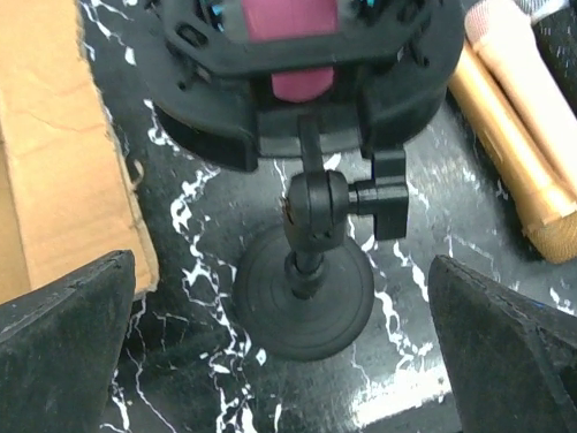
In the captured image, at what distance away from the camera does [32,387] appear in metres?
0.091

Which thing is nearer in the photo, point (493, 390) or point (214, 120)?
point (493, 390)

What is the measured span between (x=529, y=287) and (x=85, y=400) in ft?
1.213

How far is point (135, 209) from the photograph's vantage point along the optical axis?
0.267m

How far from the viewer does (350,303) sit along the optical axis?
0.395 m

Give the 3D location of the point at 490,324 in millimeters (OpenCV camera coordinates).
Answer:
(42, 23, 105)

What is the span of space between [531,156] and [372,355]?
19.7cm

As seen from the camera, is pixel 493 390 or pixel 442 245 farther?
pixel 442 245

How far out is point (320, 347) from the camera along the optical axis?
0.389 metres

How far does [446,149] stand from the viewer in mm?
420

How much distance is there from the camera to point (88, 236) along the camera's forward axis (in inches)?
10.50

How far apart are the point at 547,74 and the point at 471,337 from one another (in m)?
0.358

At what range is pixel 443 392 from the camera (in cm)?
38.3

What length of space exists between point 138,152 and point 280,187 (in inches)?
4.93

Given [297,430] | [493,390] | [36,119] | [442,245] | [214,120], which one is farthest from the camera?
[442,245]

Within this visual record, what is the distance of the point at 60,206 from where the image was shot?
0.271 metres

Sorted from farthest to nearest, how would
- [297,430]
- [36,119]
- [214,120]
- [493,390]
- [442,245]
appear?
[442,245] → [297,430] → [36,119] → [214,120] → [493,390]

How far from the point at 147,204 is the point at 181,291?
7.9 centimetres

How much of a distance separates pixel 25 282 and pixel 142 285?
0.646ft

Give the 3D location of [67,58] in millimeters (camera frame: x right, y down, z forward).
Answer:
(-126, -90, 279)

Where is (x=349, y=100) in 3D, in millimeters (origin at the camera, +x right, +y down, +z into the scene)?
(22, -42, 177)

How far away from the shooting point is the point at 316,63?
0.160 meters

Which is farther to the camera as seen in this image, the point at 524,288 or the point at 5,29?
the point at 524,288
